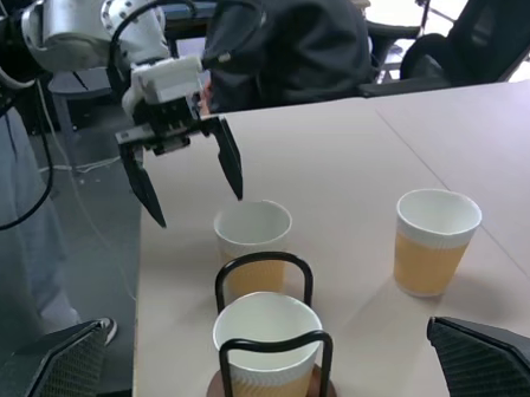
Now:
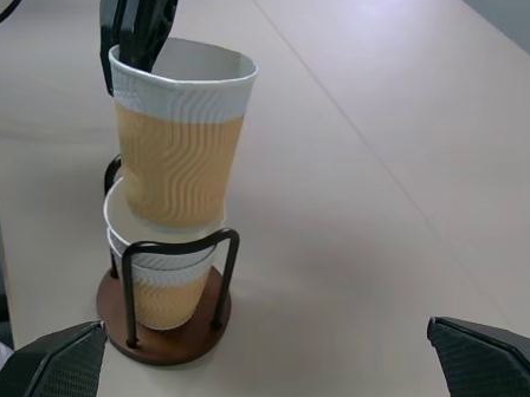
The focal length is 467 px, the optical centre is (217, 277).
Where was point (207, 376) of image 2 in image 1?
out of view
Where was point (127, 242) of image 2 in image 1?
[224, 340]
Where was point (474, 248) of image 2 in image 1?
out of view
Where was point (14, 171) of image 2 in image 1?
[156, 277]
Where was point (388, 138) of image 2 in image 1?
out of view
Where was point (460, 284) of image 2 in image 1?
out of view
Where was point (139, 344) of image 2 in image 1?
out of view
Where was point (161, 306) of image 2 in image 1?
out of view
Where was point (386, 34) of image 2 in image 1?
out of view
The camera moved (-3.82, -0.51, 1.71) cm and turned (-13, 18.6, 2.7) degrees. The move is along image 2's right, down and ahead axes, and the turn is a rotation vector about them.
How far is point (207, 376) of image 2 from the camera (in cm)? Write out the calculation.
In image 1: out of view, so can't triangulate
Depth ≈ 35.2 cm
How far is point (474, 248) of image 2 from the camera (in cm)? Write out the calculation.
In image 1: out of view, so can't triangulate
Depth ≈ 47.5 cm
